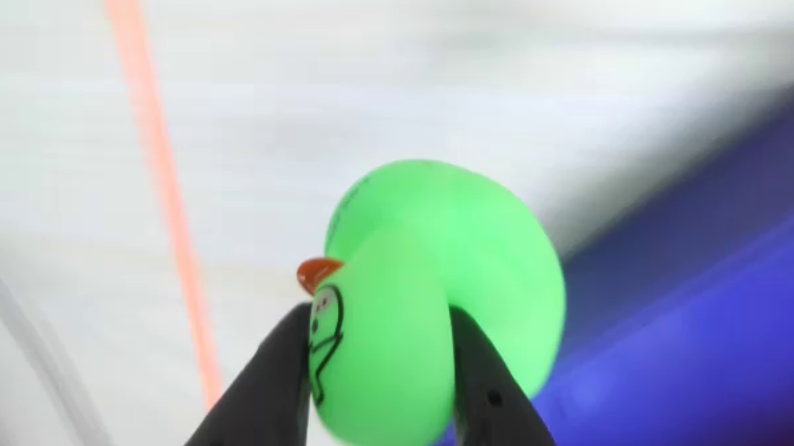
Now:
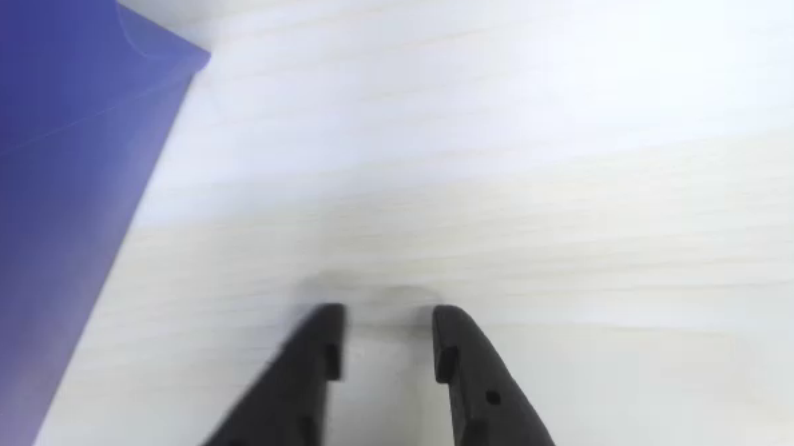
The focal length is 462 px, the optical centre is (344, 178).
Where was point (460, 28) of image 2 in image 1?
out of view
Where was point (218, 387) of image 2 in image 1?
out of view
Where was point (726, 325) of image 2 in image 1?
out of view
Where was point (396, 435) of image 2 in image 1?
out of view
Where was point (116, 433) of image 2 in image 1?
out of view
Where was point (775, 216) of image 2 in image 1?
out of view
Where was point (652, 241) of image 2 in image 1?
out of view
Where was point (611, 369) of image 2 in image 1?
out of view
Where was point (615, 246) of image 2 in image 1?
out of view
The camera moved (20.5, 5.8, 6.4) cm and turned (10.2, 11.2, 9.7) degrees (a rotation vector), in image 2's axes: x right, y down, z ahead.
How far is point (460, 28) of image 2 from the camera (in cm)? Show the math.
Same point in image 1: out of view, so can't triangulate
Estimated depth ≈ 11.3 cm
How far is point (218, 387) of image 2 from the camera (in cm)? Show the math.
Same point in image 1: out of view, so can't triangulate
Estimated depth ≈ 12.0 cm
